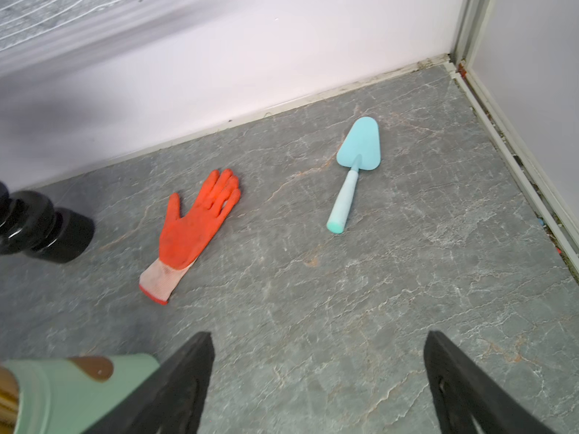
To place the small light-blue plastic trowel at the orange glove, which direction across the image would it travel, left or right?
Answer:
left
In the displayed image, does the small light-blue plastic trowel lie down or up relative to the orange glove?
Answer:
up
